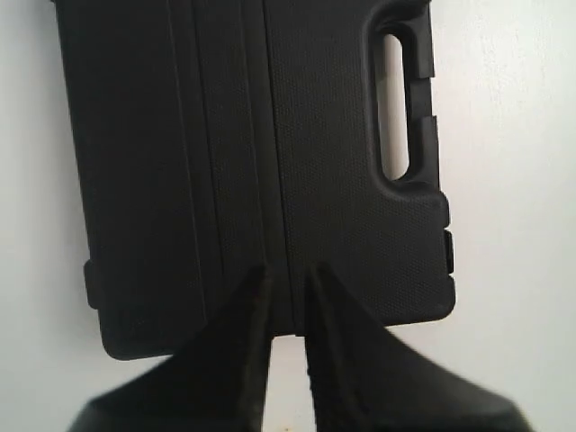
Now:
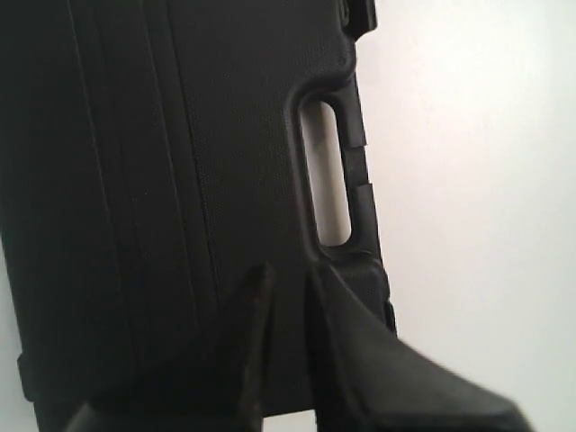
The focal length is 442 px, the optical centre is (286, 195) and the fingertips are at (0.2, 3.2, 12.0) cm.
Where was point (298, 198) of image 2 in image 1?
[368, 135]
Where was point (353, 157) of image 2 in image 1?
[419, 88]
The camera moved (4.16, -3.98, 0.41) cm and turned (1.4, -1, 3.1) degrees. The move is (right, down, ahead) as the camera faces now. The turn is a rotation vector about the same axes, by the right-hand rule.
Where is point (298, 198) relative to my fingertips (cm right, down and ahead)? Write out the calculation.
Match in image 1: (368, 135)
Lens distortion: small
With the camera's turn undone = (368, 135) rotated by (-1.4, 1, -3.1) degrees = (373, 141)
Shift in x = 373 - 298 = 75 px
Pixels from centre = 373 - 286 = 87 px
Depth = (focal length * move right - pixels from centre * move ahead) / shift = (442 * 4.16 - 87 * 0.41) / 75 = (1838.72 - 35.67) / 75 = 1803.05 / 75 = 24.0 cm
Right of the camera = (x - centre x) * depth / focal length = (298 - 286) * 24.0 / 442 = 0.7 cm
Down from the camera = (y - centre y) * depth / focal length = (198 - 195) * 24.0 / 442 = 0.2 cm
Offset = (right, down, depth) - fingertips = (0.7, 0.2, 24.0) - (0.2, 3.2, 12.0) = (0.5, -3.0, 12.0) cm
Would closing now pinch that exact spot? no
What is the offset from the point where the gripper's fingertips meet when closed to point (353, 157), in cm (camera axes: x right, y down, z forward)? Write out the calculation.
Match in image 1: (419, 88)
Lens distortion: small
With the camera's turn undone = (419, 88) rotated by (-1.4, 1, -3.1) degrees = (421, 92)
Shift in x = 421 - 353 = 68 px
Pixels from centre = 421 - 286 = 135 px
Depth = (focal length * move right - pixels from centre * move ahead) / shift = (442 * 4.16 - 135 * 0.41) / 68 = (1838.72 - 55.35) / 68 = 1783.37 / 68 = 26.2 cm
Right of the camera = (x - centre x) * depth / focal length = (353 - 286) * 26.2 / 442 = 4.0 cm
Down from the camera = (y - centre y) * depth / focal length = (157 - 195) * 26.2 / 442 = -2.3 cm
Offset = (right, down, depth) - fingertips = (4.0, -2.3, 26.2) - (0.2, 3.2, 12.0) = (3.8, -5.5, 14.2) cm
Would closing now pinch that exact spot? no
